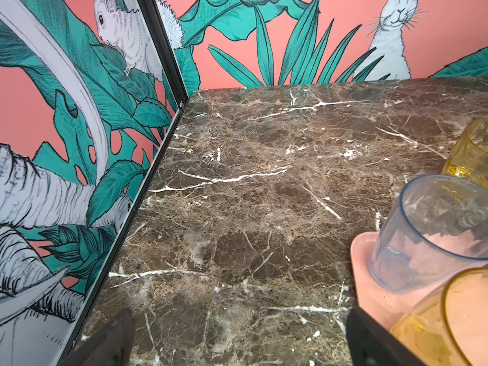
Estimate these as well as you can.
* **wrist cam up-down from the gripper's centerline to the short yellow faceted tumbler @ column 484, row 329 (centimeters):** 10.1 down
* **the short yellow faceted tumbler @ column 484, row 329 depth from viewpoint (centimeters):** 19.7
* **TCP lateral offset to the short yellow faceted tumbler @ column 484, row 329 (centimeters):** 21.8 to the right
